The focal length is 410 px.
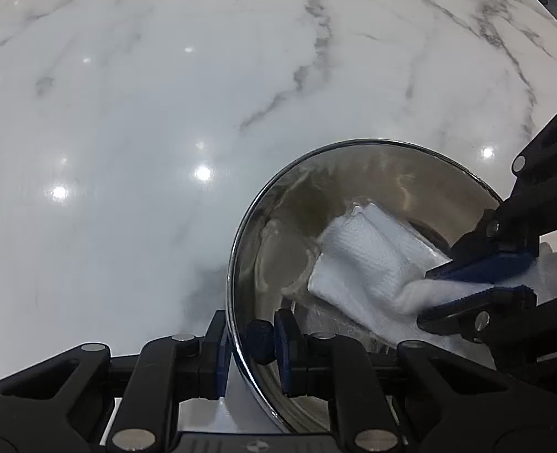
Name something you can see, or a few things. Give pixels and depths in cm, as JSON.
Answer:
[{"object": "bowl", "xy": [358, 168], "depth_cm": 16.6}, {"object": "table", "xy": [136, 86], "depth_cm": 24.5}]

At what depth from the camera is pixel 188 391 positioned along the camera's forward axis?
0.093 m

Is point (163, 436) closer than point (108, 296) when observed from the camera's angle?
Yes

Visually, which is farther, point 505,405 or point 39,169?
point 39,169

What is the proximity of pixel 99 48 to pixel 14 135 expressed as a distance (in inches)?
3.63

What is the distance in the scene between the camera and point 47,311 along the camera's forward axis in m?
0.171

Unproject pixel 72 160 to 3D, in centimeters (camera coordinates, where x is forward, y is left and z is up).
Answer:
(21.3, 11.7, 3.8)

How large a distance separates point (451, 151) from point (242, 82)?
0.479 ft

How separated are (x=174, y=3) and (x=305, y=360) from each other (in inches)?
12.09

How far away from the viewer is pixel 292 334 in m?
0.110

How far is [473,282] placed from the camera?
148 millimetres

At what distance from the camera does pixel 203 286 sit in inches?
7.49

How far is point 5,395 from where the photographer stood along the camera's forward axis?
6.5cm

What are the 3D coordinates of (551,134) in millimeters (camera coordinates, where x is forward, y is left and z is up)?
(121, -98, 32)

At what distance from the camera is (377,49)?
0.978 feet

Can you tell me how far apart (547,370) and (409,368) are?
0.138 feet

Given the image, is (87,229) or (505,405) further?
(87,229)

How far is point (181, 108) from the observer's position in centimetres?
24.1
